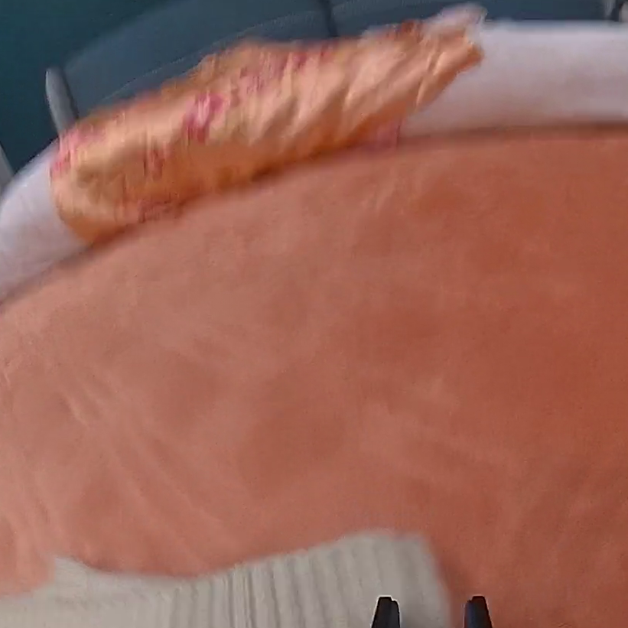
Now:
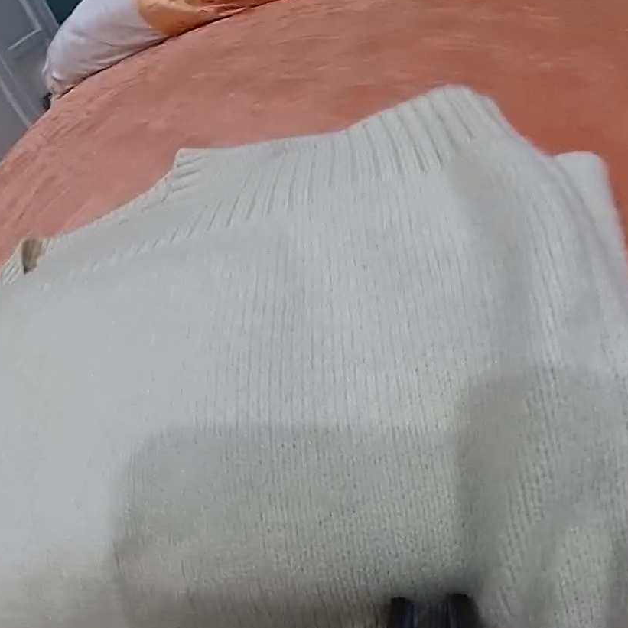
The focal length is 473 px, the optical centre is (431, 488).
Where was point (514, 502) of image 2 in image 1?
out of view
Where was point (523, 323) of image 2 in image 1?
out of view
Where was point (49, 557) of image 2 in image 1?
out of view
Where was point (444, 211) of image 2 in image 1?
out of view
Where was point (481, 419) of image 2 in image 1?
out of view
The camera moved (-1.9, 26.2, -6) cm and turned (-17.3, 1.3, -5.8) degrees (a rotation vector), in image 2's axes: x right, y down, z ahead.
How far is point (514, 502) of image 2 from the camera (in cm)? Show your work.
Same point in image 1: out of view, so can't triangulate
Estimated depth ≈ 10.5 cm
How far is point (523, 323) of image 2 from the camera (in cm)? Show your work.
Same point in image 1: out of view, so can't triangulate
Estimated depth ≈ 11.4 cm
